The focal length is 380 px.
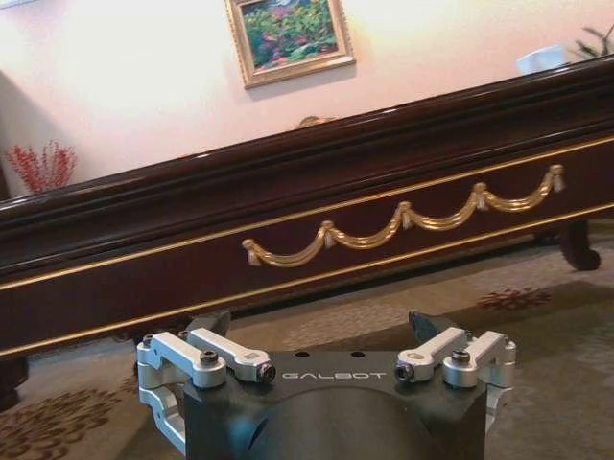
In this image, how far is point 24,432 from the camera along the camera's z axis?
103.3cm

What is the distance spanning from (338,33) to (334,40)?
0.059 metres

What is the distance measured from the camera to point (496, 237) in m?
0.530

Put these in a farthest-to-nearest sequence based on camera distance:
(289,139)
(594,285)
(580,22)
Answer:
(580,22)
(594,285)
(289,139)

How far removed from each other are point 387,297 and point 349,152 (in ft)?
3.741

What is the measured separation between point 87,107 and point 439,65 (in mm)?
2499

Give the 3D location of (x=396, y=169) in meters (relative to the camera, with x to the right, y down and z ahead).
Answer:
(0.127, -0.087, 0.509)

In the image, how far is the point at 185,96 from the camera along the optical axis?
263.1 centimetres

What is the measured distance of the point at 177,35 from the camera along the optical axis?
261.7 centimetres

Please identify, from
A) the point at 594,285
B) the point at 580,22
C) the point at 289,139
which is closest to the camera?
the point at 289,139

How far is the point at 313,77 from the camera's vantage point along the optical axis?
2630mm

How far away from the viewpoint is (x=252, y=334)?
1.469 m

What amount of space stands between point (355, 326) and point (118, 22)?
2.685 meters

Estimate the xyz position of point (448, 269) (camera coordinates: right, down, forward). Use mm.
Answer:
(685, 173, 1764)

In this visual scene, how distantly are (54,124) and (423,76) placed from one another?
103.49 inches

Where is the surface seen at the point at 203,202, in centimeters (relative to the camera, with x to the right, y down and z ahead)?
(-13.4, -4.1, 50.6)

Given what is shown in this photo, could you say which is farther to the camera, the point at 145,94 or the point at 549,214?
the point at 145,94

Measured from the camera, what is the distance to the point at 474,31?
2.611 m

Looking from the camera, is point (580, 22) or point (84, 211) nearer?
point (84, 211)

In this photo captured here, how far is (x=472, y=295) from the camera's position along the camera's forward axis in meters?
1.286

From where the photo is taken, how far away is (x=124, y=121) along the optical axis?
2.633m

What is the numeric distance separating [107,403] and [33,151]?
6.923ft

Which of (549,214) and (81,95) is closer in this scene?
(549,214)
